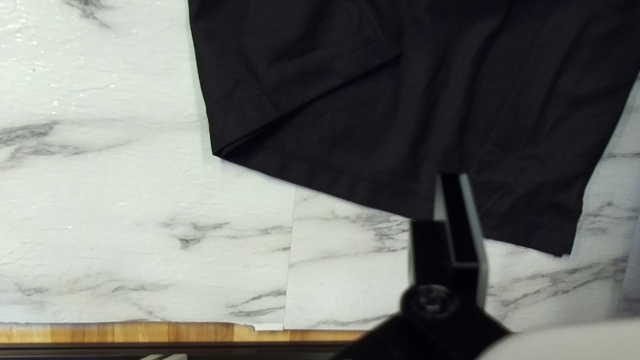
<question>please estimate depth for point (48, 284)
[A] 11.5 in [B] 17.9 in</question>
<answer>[B] 17.9 in</answer>
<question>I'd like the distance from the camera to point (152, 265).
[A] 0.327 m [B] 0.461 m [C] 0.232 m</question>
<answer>[B] 0.461 m</answer>
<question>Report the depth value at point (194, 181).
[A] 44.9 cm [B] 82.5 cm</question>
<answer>[A] 44.9 cm</answer>
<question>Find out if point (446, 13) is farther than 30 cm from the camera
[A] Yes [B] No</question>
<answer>[A] Yes</answer>
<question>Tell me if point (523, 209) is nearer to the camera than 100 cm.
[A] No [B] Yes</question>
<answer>[B] Yes</answer>
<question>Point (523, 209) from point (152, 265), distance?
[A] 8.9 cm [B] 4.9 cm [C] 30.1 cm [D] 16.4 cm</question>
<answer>[C] 30.1 cm</answer>
